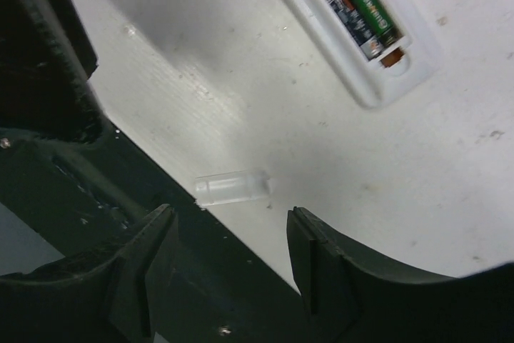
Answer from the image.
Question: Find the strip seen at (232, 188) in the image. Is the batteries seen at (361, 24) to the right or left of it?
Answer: right

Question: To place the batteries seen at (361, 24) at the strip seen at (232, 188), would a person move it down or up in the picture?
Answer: down

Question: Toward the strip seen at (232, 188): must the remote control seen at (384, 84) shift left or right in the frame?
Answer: left

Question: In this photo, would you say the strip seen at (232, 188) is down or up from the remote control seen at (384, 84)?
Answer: down

